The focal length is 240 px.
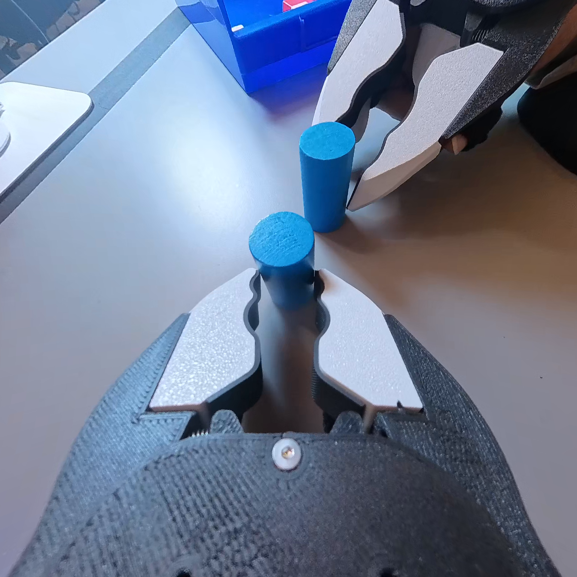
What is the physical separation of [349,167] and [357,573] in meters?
0.15

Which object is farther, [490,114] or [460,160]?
[460,160]

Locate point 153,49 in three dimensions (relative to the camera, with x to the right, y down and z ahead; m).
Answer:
(-0.173, -0.305, 0.309)

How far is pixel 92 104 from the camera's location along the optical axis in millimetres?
268

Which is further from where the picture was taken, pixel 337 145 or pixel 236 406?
pixel 337 145

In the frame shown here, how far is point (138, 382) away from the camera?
2.67 inches

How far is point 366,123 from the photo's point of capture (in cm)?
18.5

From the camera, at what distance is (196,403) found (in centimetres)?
6.3

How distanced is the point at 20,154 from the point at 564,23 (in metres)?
0.43

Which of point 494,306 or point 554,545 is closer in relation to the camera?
point 554,545

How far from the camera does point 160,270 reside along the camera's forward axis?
178 millimetres

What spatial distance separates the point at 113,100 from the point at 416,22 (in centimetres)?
30.6

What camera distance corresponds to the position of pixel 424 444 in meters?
0.06

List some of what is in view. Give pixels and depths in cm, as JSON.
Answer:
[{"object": "grey worktop", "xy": [125, 218], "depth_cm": 20.0}, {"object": "blue bin", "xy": [274, 53], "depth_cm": 21.9}, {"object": "blue cylinder pillar", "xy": [282, 259], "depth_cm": 10.4}]

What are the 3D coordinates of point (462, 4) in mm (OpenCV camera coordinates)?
(83, -134, 115)

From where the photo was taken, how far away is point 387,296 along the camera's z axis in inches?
6.09

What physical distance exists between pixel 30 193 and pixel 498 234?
15.25 inches

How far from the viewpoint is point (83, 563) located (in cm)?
3.7
